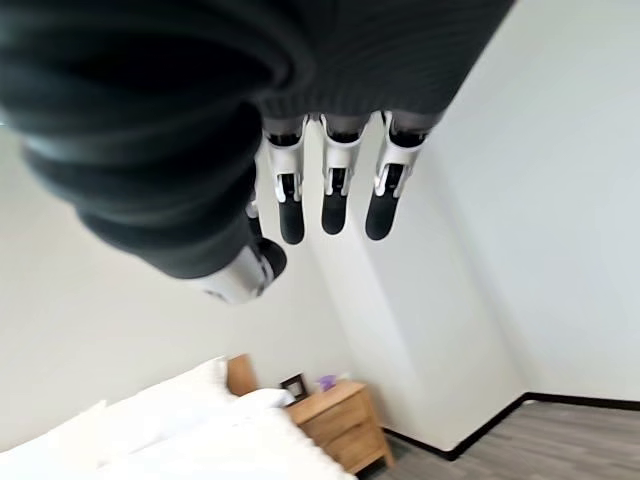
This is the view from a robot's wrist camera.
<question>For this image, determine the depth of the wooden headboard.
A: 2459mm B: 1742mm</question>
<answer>B</answer>
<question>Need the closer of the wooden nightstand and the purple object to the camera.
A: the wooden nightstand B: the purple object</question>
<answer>A</answer>
